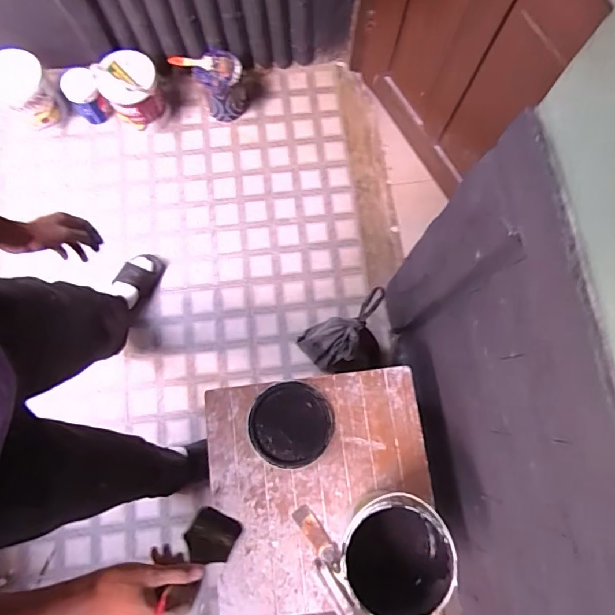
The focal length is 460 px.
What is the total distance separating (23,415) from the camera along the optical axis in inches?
27.38

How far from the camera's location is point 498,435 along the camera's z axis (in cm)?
82.8

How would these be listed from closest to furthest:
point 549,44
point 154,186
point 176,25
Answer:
point 549,44, point 176,25, point 154,186

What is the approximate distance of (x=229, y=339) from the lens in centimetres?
147.6

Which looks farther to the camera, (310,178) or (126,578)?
(310,178)

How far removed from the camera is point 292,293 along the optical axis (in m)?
1.521

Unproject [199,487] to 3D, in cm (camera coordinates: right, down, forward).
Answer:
(-32.4, 53.8, 136.0)

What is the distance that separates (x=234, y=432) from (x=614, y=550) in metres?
0.668

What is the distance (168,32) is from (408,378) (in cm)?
131.0

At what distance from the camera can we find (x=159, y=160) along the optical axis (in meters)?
1.614

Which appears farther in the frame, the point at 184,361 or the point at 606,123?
the point at 184,361

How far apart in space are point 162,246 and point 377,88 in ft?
3.169

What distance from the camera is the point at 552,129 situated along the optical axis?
1.889 ft

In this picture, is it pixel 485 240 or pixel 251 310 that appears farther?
pixel 251 310

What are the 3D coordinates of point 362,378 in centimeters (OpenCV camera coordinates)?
(12.1, 15.5, 99.6)

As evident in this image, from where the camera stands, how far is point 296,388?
3.215 ft

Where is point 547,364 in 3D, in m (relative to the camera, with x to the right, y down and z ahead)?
(0.350, 0.083, 0.665)

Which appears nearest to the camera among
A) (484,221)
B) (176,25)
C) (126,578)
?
(126,578)

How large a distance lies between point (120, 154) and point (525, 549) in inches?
64.65

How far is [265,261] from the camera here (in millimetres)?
1542

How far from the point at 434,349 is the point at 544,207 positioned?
0.645 meters

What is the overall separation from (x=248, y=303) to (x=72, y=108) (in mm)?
913

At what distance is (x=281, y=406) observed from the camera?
975mm
